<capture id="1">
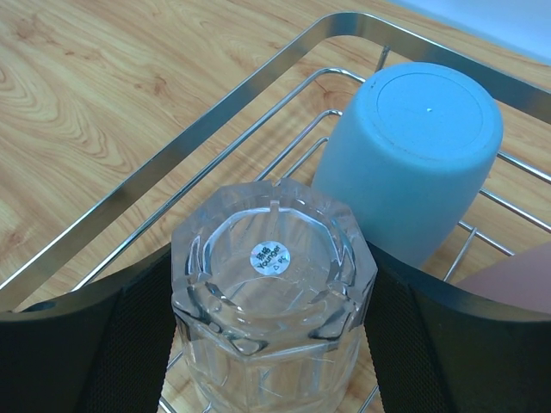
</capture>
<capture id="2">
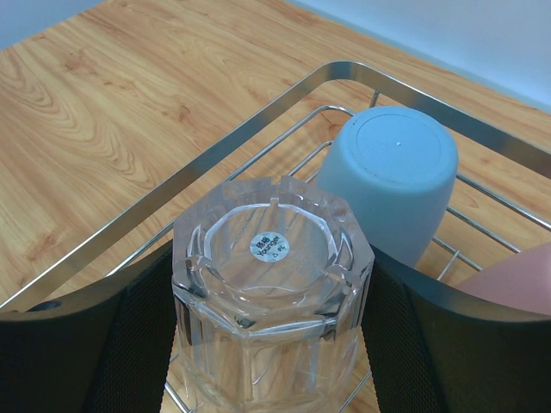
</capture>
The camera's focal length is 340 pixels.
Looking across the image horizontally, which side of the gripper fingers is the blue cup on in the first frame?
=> Right.
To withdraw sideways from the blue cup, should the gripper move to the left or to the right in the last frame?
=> Left.
